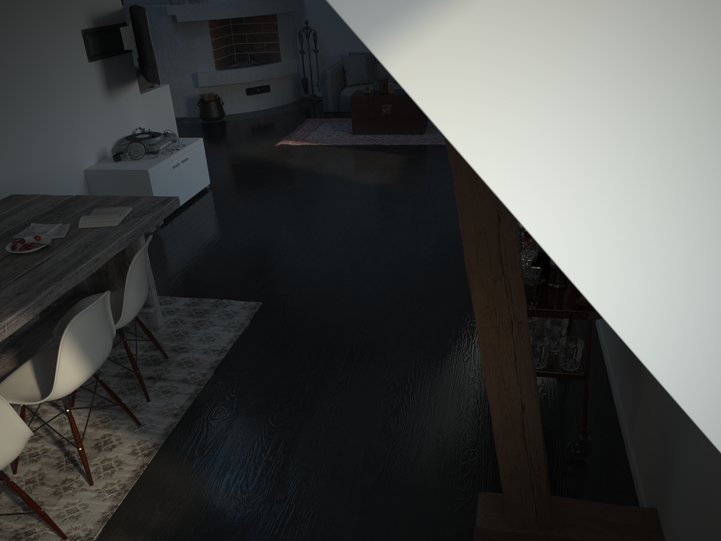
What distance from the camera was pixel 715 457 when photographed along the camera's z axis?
1660 millimetres

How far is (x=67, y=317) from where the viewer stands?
10.4 ft

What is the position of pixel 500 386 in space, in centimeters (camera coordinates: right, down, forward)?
(43, 36, 193)

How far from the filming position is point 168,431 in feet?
9.69

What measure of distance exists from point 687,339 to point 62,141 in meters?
5.22

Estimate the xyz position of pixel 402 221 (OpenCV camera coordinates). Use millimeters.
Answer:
(351, -413, 5234)

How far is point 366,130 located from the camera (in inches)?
313

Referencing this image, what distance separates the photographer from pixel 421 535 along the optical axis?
2347 millimetres

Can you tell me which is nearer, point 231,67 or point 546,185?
point 546,185

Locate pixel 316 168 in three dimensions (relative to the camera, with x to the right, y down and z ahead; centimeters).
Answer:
(-48, -111, 677)

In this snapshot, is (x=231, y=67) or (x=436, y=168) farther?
(x=231, y=67)

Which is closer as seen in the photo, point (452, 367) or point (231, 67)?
point (452, 367)

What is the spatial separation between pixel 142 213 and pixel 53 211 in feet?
1.79

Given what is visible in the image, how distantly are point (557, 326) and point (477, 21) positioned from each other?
2148 mm

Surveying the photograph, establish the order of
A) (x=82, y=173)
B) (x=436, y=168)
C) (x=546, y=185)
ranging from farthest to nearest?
(x=436, y=168) > (x=82, y=173) > (x=546, y=185)

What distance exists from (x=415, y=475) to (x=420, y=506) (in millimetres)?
168

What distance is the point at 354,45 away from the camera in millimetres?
10115

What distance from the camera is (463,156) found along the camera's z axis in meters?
0.81

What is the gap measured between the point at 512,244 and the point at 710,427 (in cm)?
86

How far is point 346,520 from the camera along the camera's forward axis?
2427mm

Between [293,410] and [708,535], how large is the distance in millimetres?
1861

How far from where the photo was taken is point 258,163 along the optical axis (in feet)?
23.1

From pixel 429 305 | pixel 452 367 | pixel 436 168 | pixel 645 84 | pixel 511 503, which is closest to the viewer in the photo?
pixel 645 84
